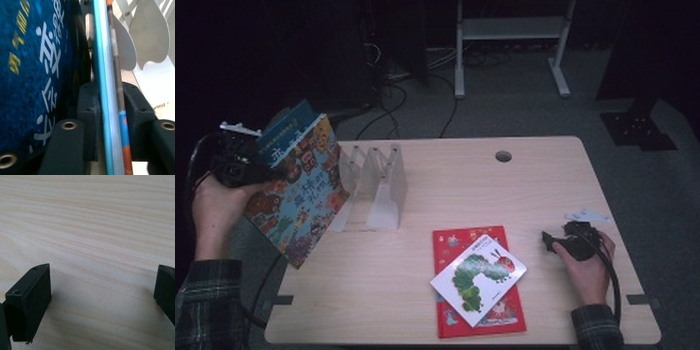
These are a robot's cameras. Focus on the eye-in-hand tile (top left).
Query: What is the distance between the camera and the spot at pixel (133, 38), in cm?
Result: 33.2
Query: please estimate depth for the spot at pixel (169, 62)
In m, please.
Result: 0.369
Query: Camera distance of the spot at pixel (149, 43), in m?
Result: 0.283
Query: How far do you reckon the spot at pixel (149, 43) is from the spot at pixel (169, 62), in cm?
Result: 11.3
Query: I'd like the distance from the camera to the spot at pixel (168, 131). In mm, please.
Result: 68
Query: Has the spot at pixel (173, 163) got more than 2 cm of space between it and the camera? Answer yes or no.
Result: Yes.
